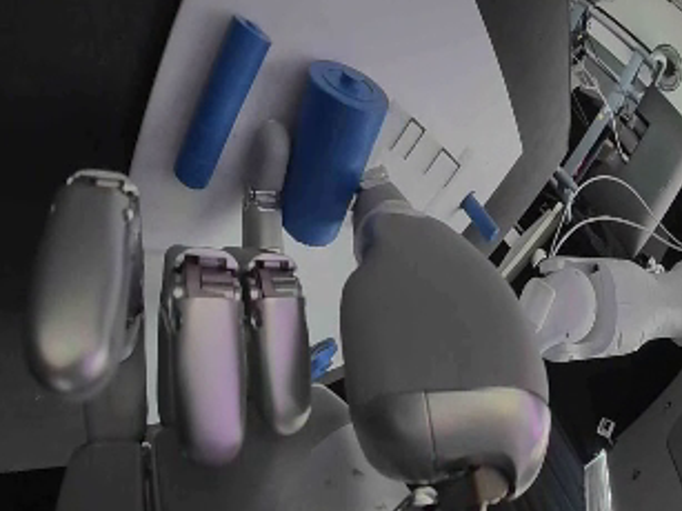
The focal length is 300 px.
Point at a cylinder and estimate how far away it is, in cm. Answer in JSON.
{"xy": [343, 112], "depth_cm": 9.6}
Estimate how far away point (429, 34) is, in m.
0.133
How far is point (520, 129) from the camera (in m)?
0.281
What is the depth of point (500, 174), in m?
0.313
